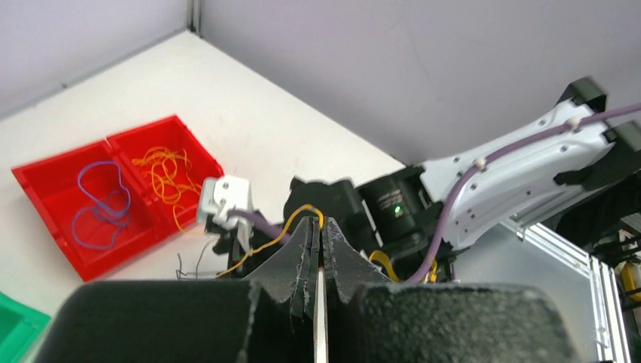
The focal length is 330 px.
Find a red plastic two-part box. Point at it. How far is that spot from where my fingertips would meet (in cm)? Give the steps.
Where the fingertips would meet: at (321, 226), depth ~ 14.9 cm
Red plastic two-part box: at (47, 178), depth ~ 47.6 cm
Forward = object depth - fingertip depth = 47.6 - 14.9 = 32.7 cm
Right of the fingertips ~ -40.5 cm
Down from the fingertips ~ -2.9 cm
Straight-line distance = sqrt(forward**2 + right**2 + down**2) = sqrt(32.7**2 + (-40.5)**2 + (-2.9)**2) = 52.1 cm
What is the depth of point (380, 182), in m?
0.36
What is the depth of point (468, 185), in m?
0.34
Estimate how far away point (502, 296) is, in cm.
3.2
